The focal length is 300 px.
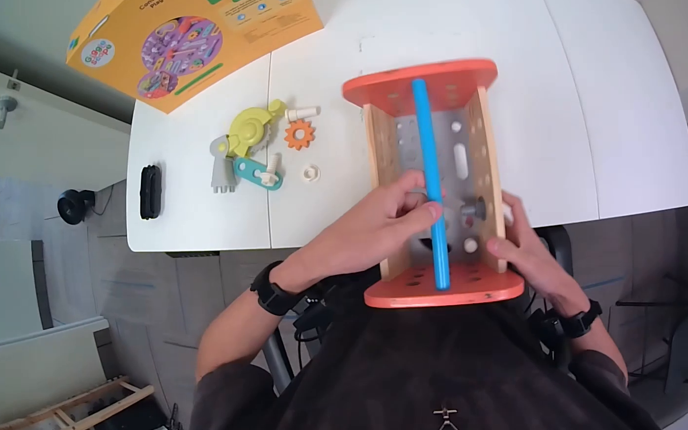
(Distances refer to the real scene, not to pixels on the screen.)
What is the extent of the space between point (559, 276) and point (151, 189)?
29.51 inches

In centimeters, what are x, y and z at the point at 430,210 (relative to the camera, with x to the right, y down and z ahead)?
(8.1, -0.4, 27.5)

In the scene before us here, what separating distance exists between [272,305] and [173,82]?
1.601 feet

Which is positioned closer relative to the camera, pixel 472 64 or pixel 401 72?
pixel 472 64

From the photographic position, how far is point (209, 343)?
0.330 metres

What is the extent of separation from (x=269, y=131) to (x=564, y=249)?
22.04 inches

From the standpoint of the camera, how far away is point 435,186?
29.6 cm

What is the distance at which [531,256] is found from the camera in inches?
11.79

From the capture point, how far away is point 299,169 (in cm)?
51.3

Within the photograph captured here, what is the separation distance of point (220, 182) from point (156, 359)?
161.5cm

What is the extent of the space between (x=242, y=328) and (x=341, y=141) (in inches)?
13.14

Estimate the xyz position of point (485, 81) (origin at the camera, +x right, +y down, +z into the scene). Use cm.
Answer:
(15.9, -15.4, 29.5)

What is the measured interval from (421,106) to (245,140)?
1.083 ft

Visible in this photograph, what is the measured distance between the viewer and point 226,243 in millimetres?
542

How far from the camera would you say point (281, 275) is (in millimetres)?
290

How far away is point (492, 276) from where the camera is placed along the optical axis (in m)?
0.317

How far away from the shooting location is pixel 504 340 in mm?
356

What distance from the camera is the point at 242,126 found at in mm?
499

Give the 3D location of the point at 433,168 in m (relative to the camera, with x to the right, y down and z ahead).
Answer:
(0.090, -0.048, 0.295)
